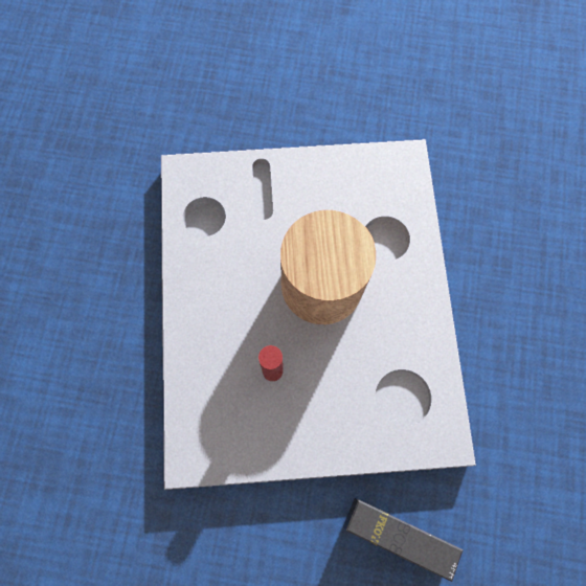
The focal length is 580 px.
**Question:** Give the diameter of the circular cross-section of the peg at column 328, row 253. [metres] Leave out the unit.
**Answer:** 0.048

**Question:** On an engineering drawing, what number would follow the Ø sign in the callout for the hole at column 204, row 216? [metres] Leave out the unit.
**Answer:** 0.026

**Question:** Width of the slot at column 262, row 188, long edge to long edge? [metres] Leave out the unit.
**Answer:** 0.011

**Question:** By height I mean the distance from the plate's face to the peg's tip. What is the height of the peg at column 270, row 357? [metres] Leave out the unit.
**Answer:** 0.045

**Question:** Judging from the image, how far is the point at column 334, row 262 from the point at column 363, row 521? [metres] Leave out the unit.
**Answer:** 0.135

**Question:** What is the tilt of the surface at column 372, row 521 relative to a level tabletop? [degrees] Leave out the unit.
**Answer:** 0

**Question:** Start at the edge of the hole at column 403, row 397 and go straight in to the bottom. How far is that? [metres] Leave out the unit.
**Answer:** 0.006

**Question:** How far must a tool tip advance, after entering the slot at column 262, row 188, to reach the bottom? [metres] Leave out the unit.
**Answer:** 0.007

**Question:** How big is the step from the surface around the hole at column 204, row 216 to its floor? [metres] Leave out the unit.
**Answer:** 0.011

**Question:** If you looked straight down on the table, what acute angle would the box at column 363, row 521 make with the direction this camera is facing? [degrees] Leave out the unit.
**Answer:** 67

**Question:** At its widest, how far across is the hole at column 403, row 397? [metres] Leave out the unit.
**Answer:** 0.032

